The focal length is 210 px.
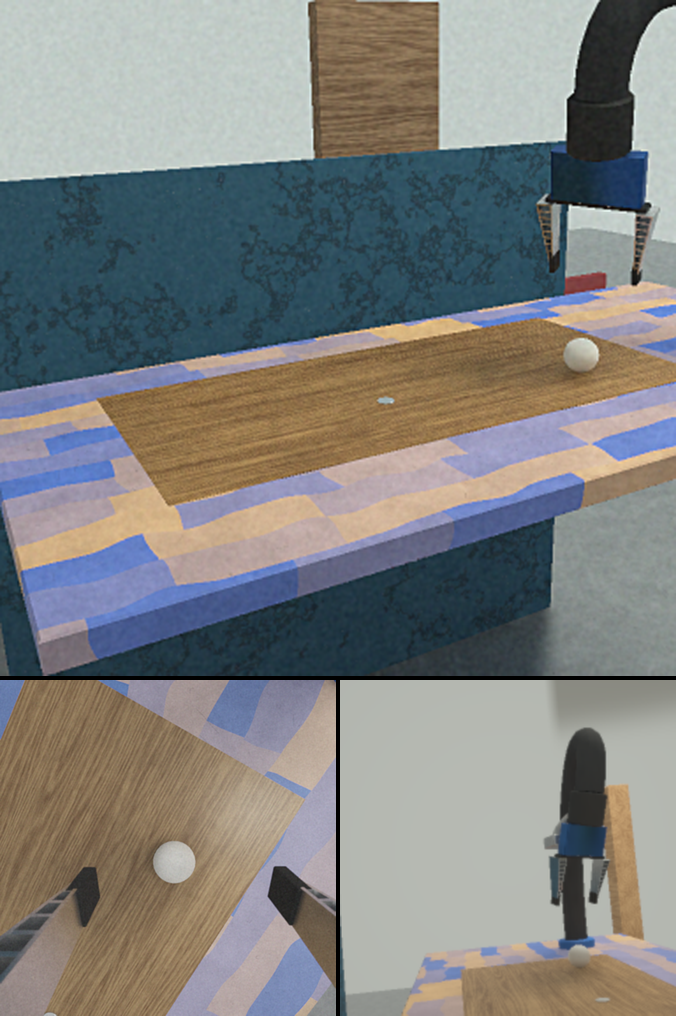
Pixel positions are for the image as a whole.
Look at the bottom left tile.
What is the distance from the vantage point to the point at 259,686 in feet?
0.696

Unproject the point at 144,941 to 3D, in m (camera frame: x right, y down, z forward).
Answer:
(-0.028, 0.111, 0.253)

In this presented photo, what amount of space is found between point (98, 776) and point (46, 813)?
0.243 feet

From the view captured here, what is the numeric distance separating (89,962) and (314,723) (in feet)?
1.198

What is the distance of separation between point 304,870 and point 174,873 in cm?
14.8

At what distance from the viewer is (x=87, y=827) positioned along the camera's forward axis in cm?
23.9

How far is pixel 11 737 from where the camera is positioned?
23.1 cm

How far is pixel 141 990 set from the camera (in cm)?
26.2

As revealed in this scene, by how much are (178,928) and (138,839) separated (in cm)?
11.4

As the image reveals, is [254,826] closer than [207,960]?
Yes

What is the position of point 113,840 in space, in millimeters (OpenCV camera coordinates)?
(-61, -8, 240)

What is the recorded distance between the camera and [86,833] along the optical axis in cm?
24.0

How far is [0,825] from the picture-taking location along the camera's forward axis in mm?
245

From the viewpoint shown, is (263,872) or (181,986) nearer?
(263,872)

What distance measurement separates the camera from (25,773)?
0.773 feet

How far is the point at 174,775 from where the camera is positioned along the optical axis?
227mm

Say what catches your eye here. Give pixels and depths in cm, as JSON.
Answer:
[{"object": "ball", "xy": [174, 862], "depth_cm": 19.6}]
